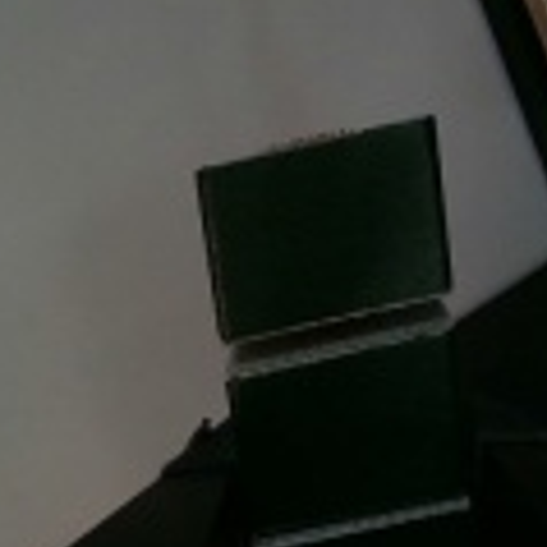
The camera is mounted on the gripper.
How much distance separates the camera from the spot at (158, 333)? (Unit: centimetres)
about 27.1 cm
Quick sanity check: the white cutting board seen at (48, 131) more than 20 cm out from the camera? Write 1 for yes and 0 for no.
1
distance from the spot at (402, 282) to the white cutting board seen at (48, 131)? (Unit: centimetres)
about 20.8 cm
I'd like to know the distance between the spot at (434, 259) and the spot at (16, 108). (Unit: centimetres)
about 22.1 cm
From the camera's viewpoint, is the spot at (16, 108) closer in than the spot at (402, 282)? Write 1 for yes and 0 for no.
0
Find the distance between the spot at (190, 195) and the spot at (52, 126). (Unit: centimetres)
about 5.8 cm
